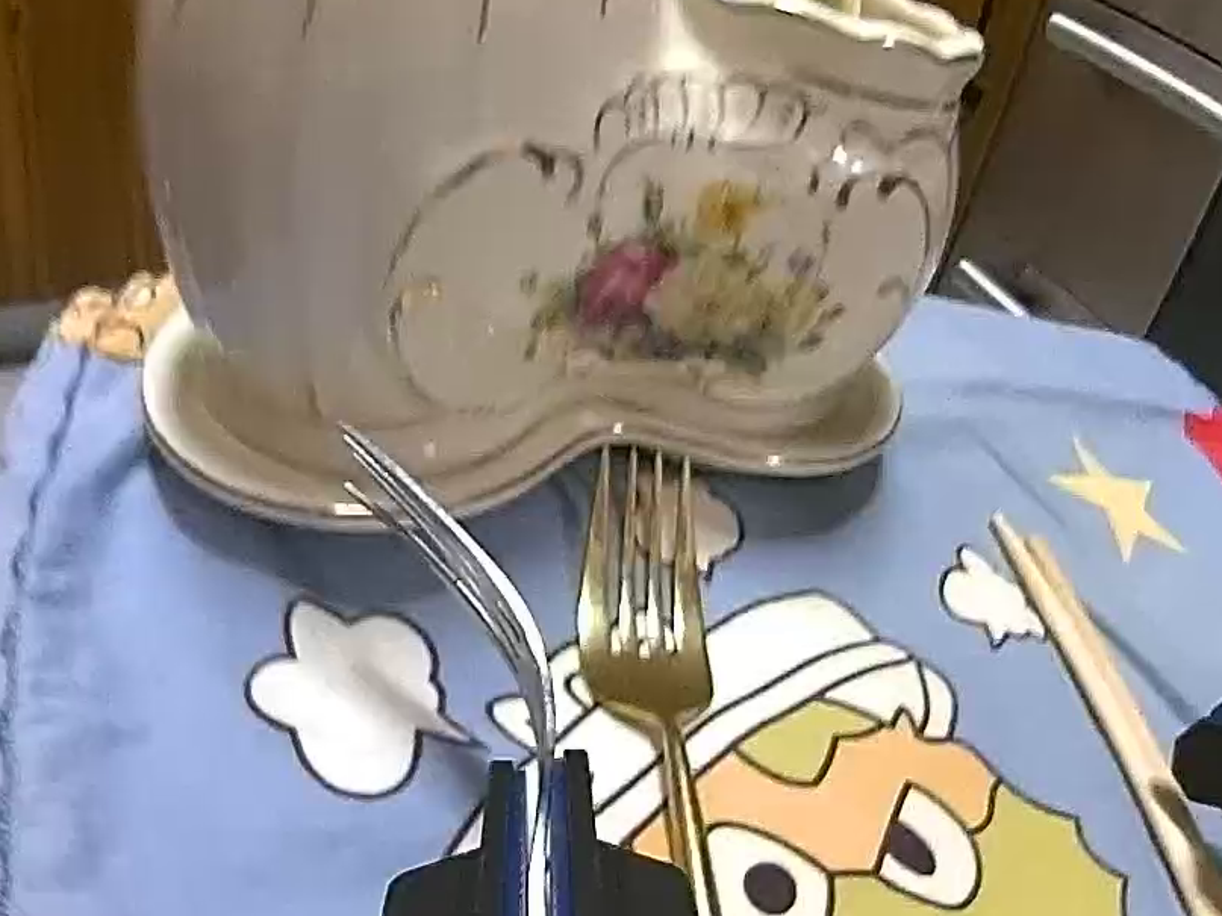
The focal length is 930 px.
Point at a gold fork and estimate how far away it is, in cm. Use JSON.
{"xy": [638, 601], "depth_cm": 19.3}
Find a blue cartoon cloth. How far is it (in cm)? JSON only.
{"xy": [183, 732], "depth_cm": 15.5}
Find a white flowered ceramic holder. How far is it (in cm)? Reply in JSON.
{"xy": [495, 170], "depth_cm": 13.1}
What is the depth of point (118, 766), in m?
0.15
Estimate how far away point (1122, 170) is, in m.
0.51
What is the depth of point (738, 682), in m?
0.19
